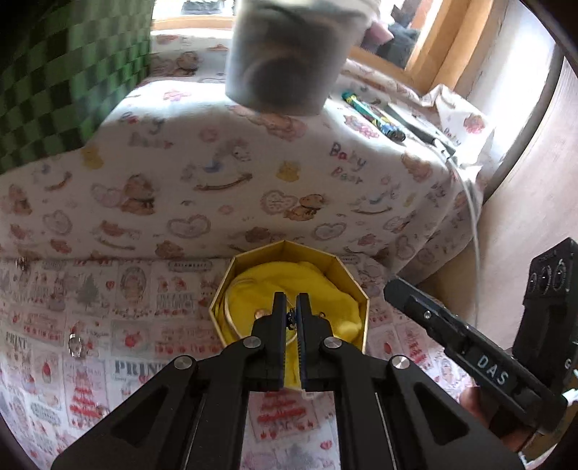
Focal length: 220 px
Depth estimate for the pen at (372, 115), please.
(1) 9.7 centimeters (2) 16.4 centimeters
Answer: (2)
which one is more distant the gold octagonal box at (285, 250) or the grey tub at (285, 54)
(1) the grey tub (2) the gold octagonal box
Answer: (2)
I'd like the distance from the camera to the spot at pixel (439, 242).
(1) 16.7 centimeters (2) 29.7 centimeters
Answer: (2)
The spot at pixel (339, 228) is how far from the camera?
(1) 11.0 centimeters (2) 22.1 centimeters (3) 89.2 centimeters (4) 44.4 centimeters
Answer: (2)
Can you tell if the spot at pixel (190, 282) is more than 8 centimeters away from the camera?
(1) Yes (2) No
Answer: (1)
